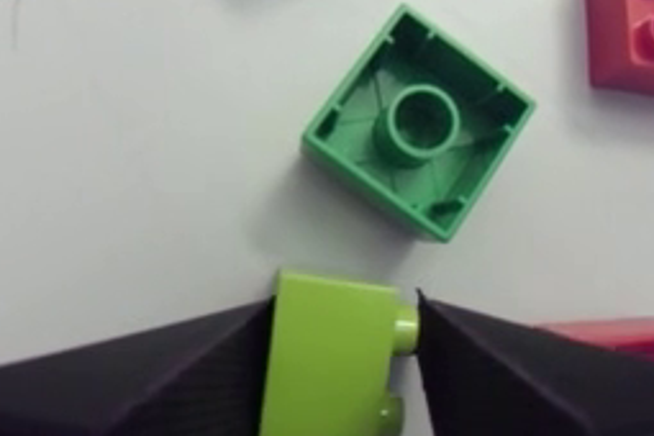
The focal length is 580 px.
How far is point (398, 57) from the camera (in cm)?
11.4
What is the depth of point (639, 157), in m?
0.13
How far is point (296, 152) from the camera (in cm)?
12.1
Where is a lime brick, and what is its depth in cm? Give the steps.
Position in the image: (329, 380)
Opposite edges: (267, 365), (387, 379)
Apparent span = sqrt((387 - 267)**2 + (379 - 365)**2) = 121 px
Physical span ~ 2.0 cm
Distance = focal length * physical span / apparent span = 580 * 2.0 / 121 = 9.6 cm
